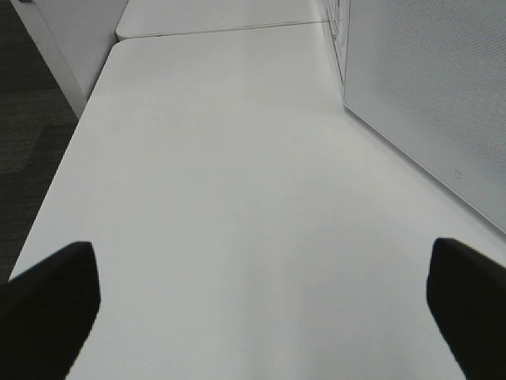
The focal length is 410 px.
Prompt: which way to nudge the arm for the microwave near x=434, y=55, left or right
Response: Right.

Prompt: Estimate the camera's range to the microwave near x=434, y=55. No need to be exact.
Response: 364 millimetres.

